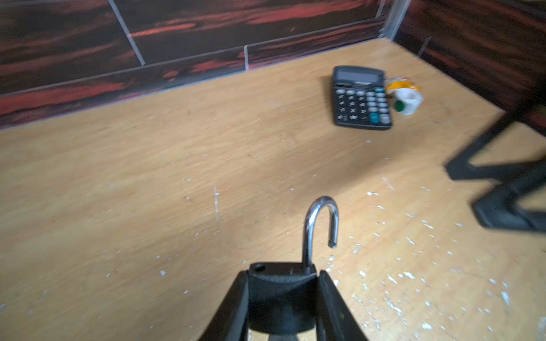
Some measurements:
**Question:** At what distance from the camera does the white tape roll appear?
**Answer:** roughly 403 millimetres

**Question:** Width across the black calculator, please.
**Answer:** roughly 114 millimetres

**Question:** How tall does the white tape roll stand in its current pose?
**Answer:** roughly 30 millimetres

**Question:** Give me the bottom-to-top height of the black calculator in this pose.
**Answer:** roughly 41 millimetres

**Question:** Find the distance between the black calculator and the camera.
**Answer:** roughly 401 millimetres

